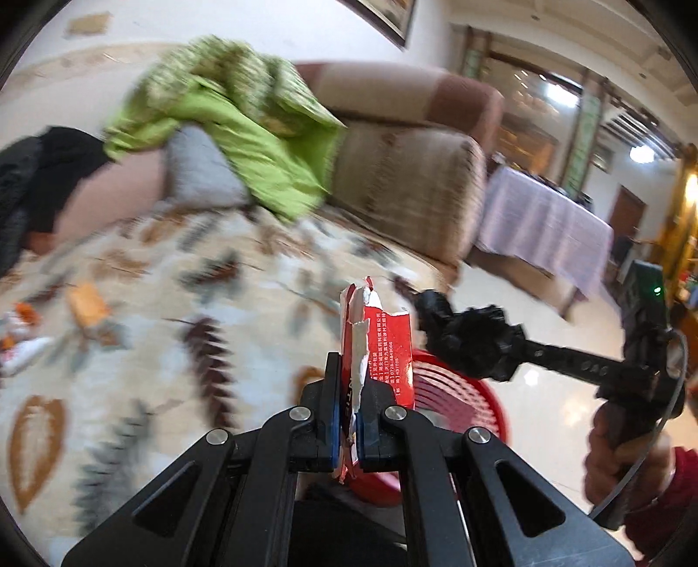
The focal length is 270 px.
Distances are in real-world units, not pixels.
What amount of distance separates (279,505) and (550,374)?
141.6cm

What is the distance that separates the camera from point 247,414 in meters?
0.235

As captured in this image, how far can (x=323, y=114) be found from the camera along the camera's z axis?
0.685 m

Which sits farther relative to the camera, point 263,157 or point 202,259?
point 263,157

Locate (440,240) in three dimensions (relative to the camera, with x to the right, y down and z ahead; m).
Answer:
(0.226, -0.121, 0.615)

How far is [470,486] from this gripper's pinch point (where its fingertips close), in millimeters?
87

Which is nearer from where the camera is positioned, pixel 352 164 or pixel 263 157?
pixel 263 157

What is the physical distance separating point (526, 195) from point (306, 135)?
145.4 centimetres

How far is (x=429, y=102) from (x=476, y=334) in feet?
2.246

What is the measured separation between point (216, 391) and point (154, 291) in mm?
221

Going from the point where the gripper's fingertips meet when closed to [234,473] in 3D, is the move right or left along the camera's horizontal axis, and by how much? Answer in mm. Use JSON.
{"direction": "left", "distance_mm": 32}

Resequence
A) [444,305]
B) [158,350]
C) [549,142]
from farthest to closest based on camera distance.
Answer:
1. [549,142]
2. [158,350]
3. [444,305]

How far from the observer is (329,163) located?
76.1 centimetres

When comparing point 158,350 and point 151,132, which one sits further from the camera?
point 151,132

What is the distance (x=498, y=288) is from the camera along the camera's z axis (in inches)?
63.42

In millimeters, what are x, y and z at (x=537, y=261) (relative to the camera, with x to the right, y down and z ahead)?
(1315, -203, 1511)

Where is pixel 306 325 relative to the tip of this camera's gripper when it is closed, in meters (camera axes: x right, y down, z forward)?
(-0.056, 0.013, 0.228)

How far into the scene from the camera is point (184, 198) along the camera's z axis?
21.99 inches

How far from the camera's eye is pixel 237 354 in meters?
0.288

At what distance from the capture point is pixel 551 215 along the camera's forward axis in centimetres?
133.4

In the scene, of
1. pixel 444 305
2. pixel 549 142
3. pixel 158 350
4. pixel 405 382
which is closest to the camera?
pixel 405 382

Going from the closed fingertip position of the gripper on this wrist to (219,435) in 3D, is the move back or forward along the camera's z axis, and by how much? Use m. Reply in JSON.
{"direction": "back", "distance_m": 0.067}

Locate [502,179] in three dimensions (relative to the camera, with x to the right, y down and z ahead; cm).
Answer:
(102.7, -73.1, 145.2)

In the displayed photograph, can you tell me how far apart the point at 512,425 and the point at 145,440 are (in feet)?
3.368

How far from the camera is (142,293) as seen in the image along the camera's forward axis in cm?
33.1

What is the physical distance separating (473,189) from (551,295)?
186.2 centimetres

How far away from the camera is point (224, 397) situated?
0.239 m
